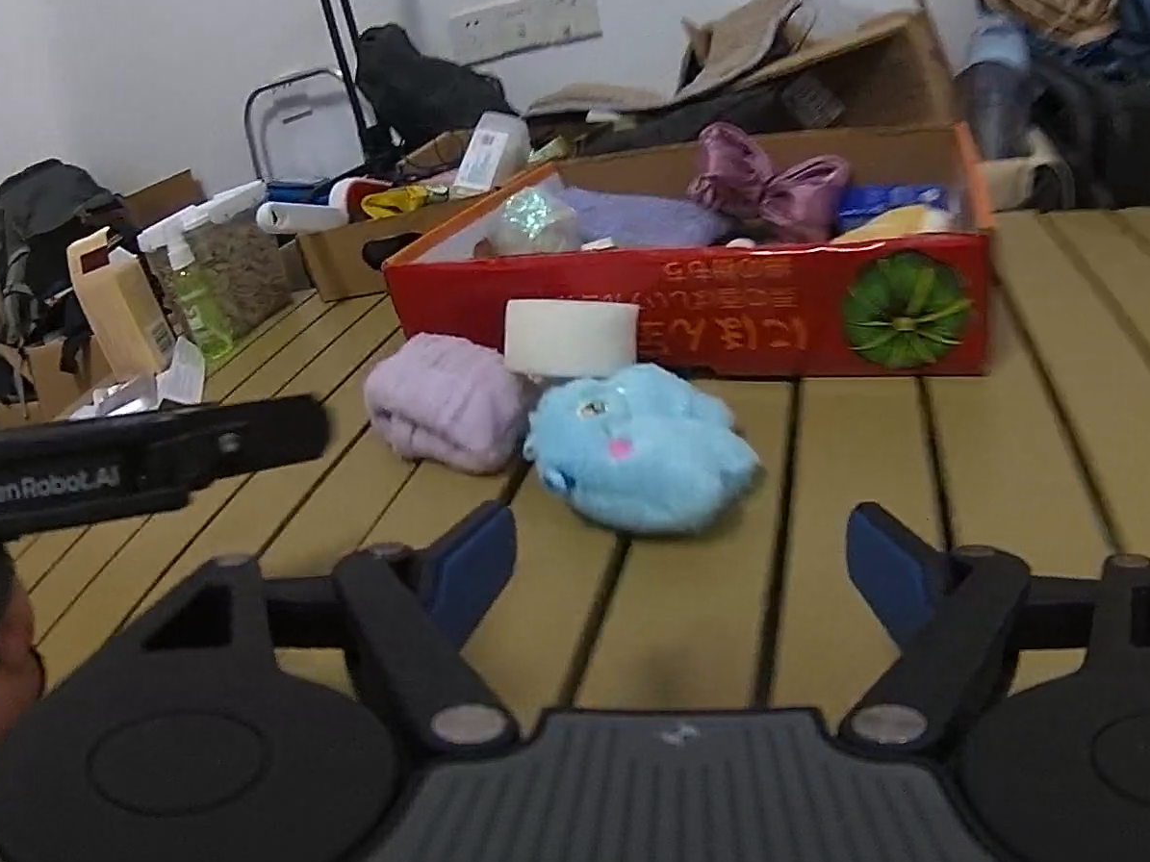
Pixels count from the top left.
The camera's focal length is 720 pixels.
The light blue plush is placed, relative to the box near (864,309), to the left in this shot.
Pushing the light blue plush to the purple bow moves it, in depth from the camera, farther
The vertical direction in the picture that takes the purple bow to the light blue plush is down.
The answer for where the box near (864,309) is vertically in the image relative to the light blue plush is up.
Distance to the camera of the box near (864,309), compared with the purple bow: closer.
